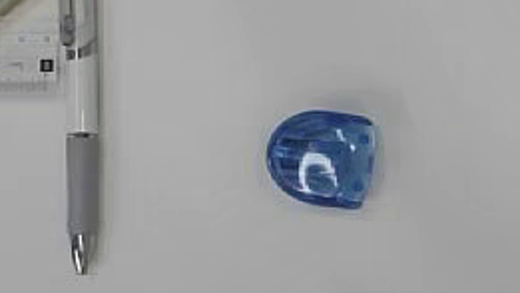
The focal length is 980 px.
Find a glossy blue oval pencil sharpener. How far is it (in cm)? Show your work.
Pixel: (321, 156)
Endpoints: (267, 150), (373, 165)
Apparent size = sqrt((373 - 267)^2 + (165 - 150)^2) = 107 px
True size ≈ 4.1 cm
Depth = focal length * true size / apparent size = 980 * 4.1 / 107 = 37.6 cm
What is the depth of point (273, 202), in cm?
39.0
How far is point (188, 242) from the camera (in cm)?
39.2
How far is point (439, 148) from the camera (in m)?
0.387
